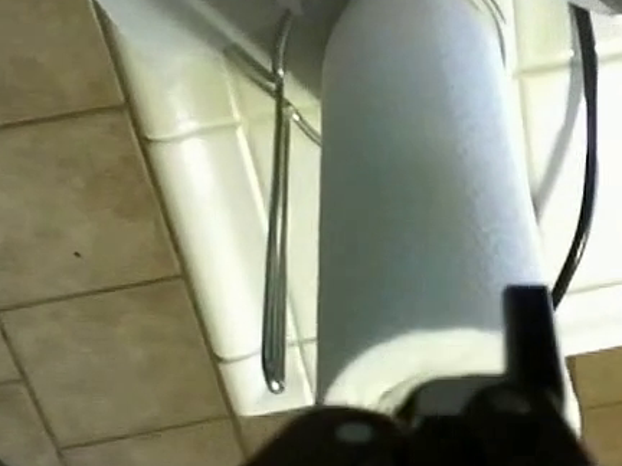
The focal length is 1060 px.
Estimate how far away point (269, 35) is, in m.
0.541
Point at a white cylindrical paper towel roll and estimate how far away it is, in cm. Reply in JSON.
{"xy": [425, 194], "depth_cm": 36.7}
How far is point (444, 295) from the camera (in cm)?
32.2
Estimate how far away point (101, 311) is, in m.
1.681
